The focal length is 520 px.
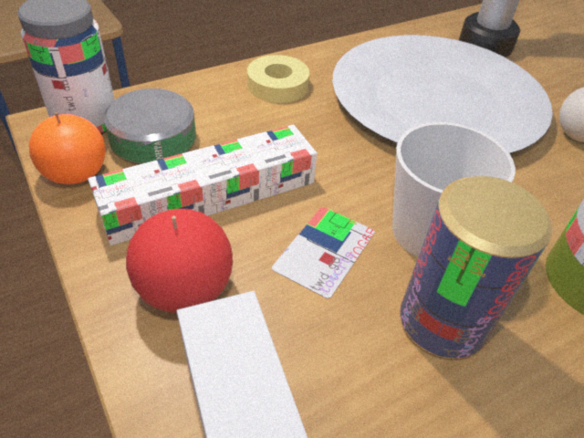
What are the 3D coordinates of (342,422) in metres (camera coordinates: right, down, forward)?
(0.033, 0.132, 0.337)

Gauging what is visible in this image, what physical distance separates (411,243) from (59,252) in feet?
0.940

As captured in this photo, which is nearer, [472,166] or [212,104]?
[472,166]

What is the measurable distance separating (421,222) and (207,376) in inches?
7.91

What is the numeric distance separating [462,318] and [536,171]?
10.27 inches

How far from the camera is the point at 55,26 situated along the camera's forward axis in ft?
1.422

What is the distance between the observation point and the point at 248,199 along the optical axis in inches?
18.35

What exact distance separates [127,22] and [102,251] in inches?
97.60

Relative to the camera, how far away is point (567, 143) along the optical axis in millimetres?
559

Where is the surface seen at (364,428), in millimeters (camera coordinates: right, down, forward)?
(47, 135, 335)

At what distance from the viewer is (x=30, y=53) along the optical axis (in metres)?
0.455

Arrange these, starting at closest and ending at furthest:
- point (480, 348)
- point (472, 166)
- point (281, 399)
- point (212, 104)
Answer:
point (281, 399) → point (480, 348) → point (472, 166) → point (212, 104)

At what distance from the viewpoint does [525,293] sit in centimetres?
41.7

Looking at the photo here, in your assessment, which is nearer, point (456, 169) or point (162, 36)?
point (456, 169)

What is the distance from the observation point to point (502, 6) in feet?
2.091

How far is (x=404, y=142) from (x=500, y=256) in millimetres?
152

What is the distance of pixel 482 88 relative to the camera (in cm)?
61.8

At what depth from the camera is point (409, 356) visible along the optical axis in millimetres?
373

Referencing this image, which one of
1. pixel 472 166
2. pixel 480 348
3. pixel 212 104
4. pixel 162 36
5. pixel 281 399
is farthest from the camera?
pixel 162 36

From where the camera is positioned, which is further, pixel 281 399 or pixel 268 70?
pixel 268 70

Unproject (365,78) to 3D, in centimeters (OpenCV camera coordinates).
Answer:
(8.6, -16.4, 61.0)

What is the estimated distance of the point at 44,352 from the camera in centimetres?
134.4

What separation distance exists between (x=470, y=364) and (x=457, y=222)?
13.0 cm
